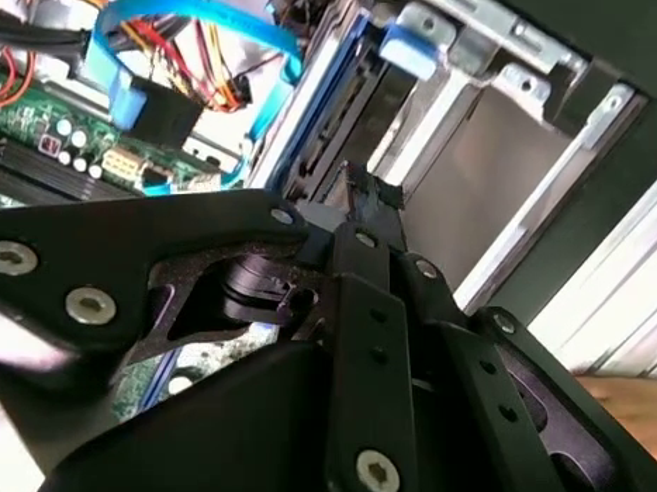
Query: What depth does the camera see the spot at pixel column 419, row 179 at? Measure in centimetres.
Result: 34.4 cm
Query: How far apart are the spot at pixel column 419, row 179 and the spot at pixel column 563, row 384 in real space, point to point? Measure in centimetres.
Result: 24.6 cm
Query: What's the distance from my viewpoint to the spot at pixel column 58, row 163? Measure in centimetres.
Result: 31.8 cm
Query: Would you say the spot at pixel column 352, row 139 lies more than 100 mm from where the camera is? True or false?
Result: true
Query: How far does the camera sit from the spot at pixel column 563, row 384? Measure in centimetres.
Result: 10.7 cm
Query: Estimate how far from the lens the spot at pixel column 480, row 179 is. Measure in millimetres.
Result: 265 mm
